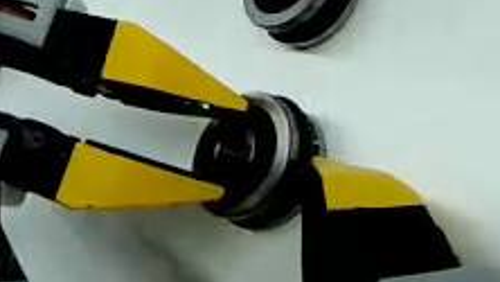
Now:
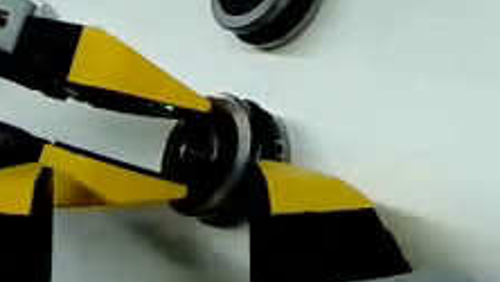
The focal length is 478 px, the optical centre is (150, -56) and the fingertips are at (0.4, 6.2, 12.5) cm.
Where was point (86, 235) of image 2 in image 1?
[104, 236]
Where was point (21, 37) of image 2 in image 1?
[51, 31]
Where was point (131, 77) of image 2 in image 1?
[168, 74]
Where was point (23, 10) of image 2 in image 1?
[53, 3]
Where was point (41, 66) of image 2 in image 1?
[71, 62]
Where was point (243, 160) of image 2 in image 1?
[282, 161]
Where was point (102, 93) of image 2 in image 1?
[137, 91]
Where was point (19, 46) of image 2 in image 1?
[49, 40]
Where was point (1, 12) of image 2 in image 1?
[29, 5]
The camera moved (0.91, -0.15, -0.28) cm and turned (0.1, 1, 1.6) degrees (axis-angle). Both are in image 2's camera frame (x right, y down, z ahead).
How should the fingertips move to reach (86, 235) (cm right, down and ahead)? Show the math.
Same point in image 1: (104, 236)
Lens distortion: too large to triangulate
Depth ≈ 19.2 cm
Right of the camera ≈ -3.0 cm
Down from the camera ≈ 13.6 cm
From the fingertips = (right, down, depth) - fingertips = (-3.0, 13.6, 19.2) - (0.4, 6.2, 12.5) = (-3.4, 7.4, 6.7) cm
Is that point where the fingertips would close? no
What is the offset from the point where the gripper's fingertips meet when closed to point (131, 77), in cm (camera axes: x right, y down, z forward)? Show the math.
Same point in image 1: (168, 74)
Lens distortion: small
Corrected for the turn = (168, 74) rotated by (-0.1, -1, -1.6) degrees = (163, 74)
Parallax in x = 163 - 131 = 32 px
Pixels from centre = 163 - 150 = 13 px
Depth = (focal length * move right - pixels from centre * move ahead) / parallax = (478 * 0.91 - 13 * (-0.28)) / 32 = (434.98 - (-3.64)) / 32 = 438.62 / 32 = 13.7 cm
Right of the camera = (x - centre x) * depth / focal length = (131 - 150) * 13.7 / 478 = -0.5 cm
Down from the camera = (y - centre y) * depth / focal length = (77 - (-56)) * 13.7 / 478 = 3.8 cm
From the fingertips = (right, down, depth) - fingertips = (-0.5, 3.8, 13.7) - (0.4, 6.2, 12.5) = (-0.9, -2.4, 1.2) cm
Is that point where the fingertips would close? no
